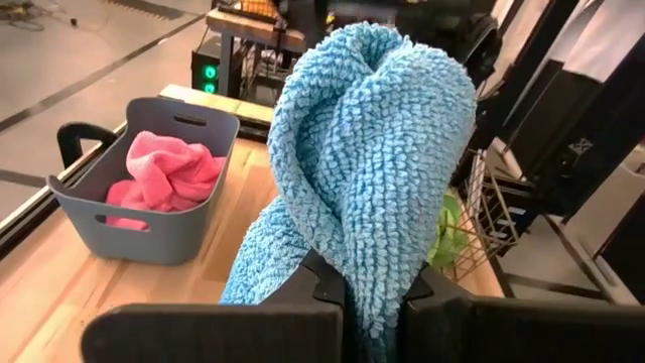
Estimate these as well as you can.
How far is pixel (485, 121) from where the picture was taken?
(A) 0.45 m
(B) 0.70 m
B
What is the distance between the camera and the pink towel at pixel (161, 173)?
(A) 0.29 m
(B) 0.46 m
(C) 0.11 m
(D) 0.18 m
B
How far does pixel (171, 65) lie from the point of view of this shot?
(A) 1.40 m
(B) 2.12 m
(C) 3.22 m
C
